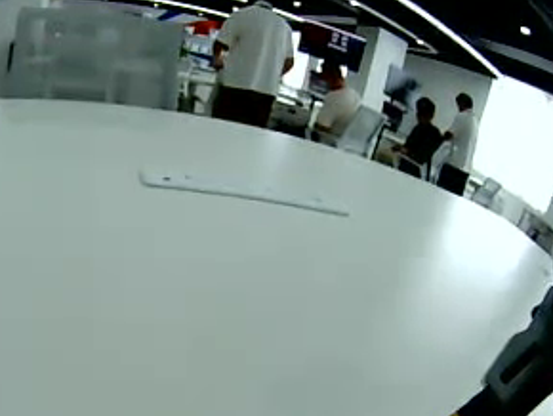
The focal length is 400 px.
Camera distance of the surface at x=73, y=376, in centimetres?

18.4 centimetres

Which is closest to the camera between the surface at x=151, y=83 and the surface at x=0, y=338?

the surface at x=0, y=338

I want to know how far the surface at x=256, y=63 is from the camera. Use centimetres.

263.0 centimetres

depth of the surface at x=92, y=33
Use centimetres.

109.0 centimetres

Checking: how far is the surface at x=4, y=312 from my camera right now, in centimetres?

21.0 centimetres

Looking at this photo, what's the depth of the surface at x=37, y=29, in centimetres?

103.5 centimetres

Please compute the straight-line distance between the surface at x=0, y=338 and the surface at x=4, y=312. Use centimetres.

2.7 centimetres

